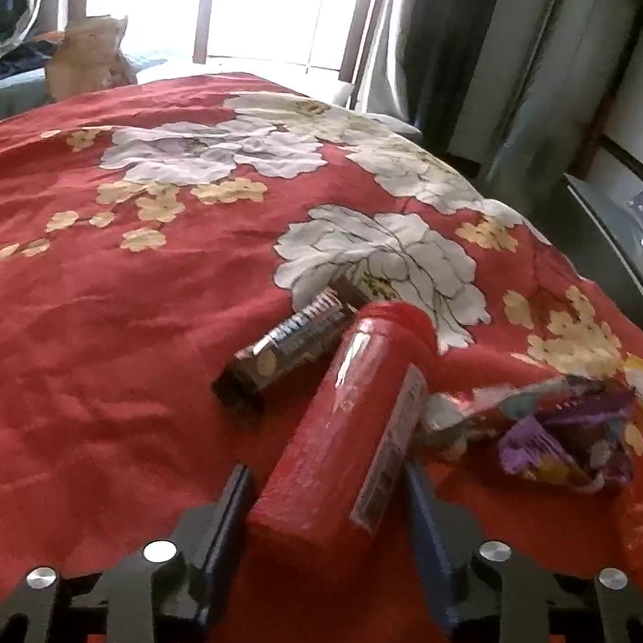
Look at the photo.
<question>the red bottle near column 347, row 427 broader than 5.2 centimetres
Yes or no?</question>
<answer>No.</answer>
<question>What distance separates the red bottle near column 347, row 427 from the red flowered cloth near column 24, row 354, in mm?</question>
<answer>My estimate is 120 millimetres.</answer>
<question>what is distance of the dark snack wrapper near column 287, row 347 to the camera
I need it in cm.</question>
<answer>It's about 13.8 centimetres away.</answer>
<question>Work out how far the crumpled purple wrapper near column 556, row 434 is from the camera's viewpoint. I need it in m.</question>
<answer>About 0.125 metres from the camera.</answer>
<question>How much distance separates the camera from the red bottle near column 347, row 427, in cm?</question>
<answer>Maybe 11.0 centimetres.</answer>
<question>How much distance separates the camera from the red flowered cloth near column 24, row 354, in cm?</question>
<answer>The camera is 12.3 centimetres from the red flowered cloth near column 24, row 354.</answer>
